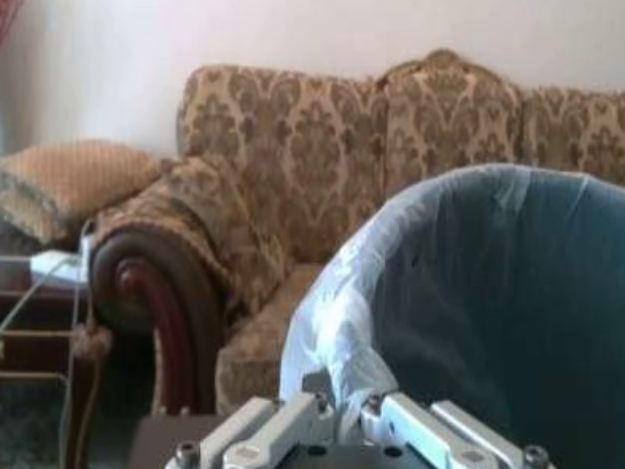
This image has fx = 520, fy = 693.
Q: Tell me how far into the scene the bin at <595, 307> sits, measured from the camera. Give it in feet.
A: Estimated at 0.9 feet.
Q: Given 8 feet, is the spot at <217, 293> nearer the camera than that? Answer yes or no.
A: Yes.
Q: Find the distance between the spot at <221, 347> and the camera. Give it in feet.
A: About 4.6 feet.
